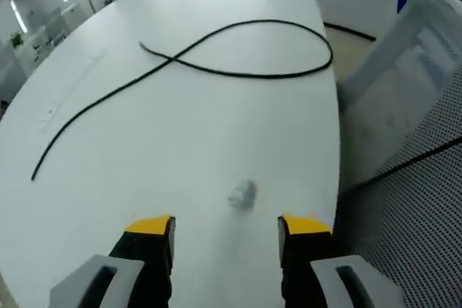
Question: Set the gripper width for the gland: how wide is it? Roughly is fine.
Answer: roughly 3 centimetres

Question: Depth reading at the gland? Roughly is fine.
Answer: 19 centimetres.

